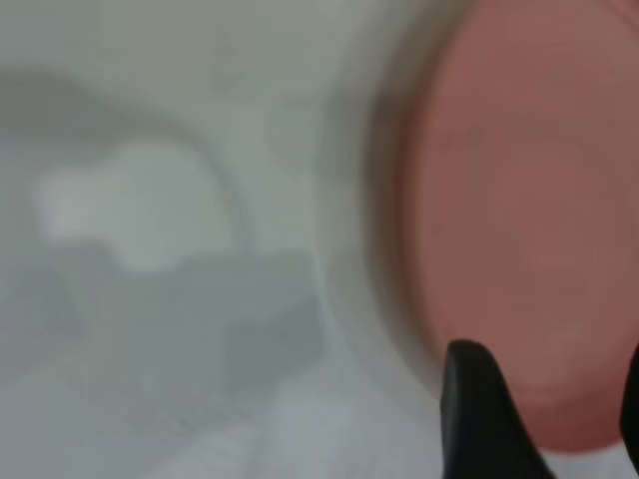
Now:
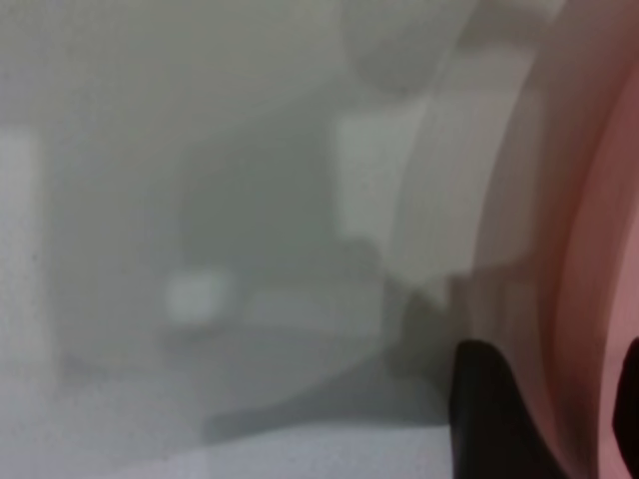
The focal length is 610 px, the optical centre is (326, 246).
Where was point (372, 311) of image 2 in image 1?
[355, 194]
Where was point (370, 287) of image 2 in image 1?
[355, 180]
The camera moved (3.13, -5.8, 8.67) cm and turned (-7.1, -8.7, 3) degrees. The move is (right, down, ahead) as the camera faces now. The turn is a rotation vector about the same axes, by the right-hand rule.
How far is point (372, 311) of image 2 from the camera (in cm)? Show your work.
In image 1: (355, 194)
Lens distortion: small
With the camera's turn undone = (355, 194) rotated by (7.1, 8.7, -3) degrees = (446, 111)
Parallax in y = 111 - 311 = -200 px
Pixels from centre = 111 - 246 = -135 px
Depth = (focal length * move down - pixels from centre * move ahead) / parallax = (610 * (-5.8) - (-135) * 8.67) / (-200) = (-3538 - (-1170.45)) / (-200) = -2367.55 / (-200) = 11.8 cm
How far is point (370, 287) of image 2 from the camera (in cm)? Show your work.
In image 1: (355, 180)
Lens distortion: small
With the camera's turn undone = (355, 180) rotated by (7.1, 8.7, -3) degrees = (445, 96)
Parallax in y = 96 - 287 = -191 px
Pixels from centre = 96 - 246 = -150 px
Depth = (focal length * move down - pixels from centre * move ahead) / parallax = (610 * (-5.8) - (-150) * 8.67) / (-191) = (-3538 - (-1300.5)) / (-191) = -2237.5 / (-191) = 11.7 cm
